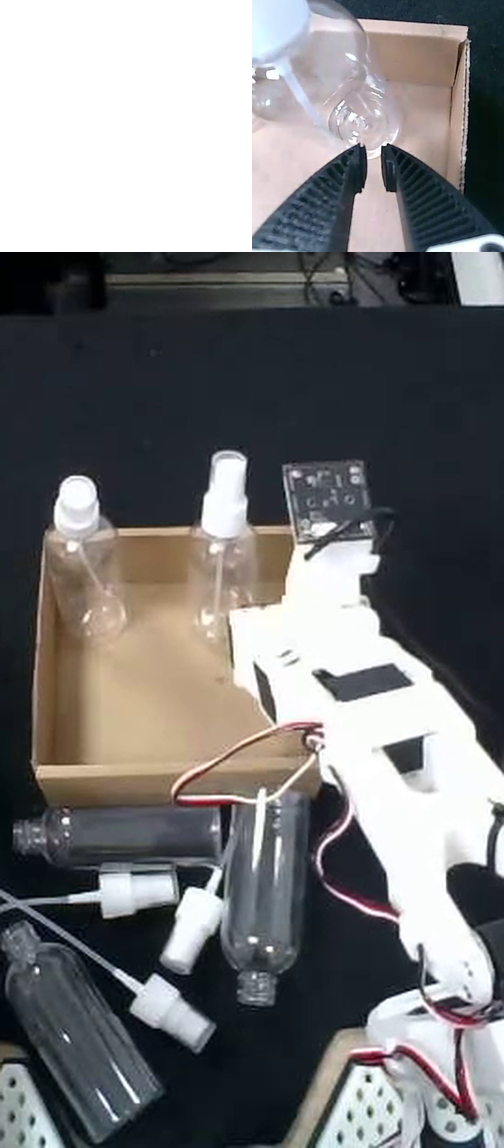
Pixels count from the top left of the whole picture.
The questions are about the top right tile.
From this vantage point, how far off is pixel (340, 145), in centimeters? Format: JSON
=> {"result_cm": 17.5}
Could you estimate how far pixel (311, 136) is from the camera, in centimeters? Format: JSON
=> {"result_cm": 18.1}
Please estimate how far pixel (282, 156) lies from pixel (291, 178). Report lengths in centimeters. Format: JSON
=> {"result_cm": 1.5}
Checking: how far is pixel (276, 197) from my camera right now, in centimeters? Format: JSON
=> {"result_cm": 17.7}
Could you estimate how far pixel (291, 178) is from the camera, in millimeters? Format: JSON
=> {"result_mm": 178}
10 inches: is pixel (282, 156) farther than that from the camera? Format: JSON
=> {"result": false}
